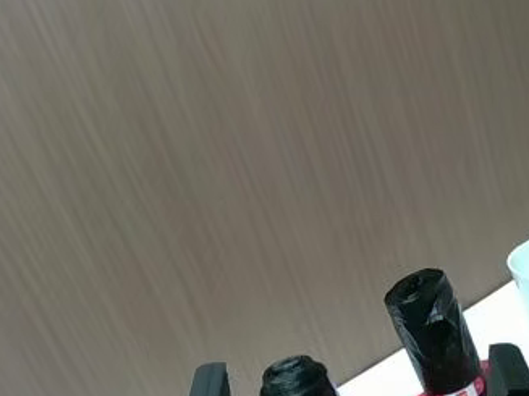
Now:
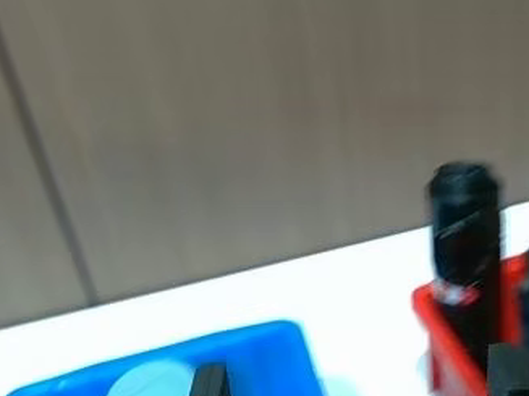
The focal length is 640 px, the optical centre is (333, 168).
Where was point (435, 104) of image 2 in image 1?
[289, 282]
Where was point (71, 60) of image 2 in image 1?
out of view
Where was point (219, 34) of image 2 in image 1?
[57, 280]
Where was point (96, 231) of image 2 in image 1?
out of view
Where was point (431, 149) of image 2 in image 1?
[298, 324]
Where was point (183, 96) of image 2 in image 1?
[34, 347]
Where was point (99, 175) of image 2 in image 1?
out of view
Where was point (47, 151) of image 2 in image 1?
out of view
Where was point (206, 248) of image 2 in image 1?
out of view
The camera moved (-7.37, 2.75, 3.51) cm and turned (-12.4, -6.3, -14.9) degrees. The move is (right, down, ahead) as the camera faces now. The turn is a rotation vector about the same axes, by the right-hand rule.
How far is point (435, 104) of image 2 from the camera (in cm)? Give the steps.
Match in image 1: (289, 282)
Lens distortion: small
With the camera's turn undone = (289, 282) rotated by (12.4, 6.3, 14.9) degrees = (349, 138)
Parallax in x = 349 - 435 = -86 px
Pixels from centre = 349 - 333 = 16 px
Depth = (focal length * move right - pixels from centre * move ahead) / parallax = (640 * (-7.37) - 16 * 3.51) / (-86) = (-4716.8 - 56.16) / (-86) = -4772.96 / (-86) = 55.5 cm
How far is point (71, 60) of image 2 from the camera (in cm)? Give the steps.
Match in image 1: out of view, so can't triangulate
Estimated depth ~ 45.4 cm
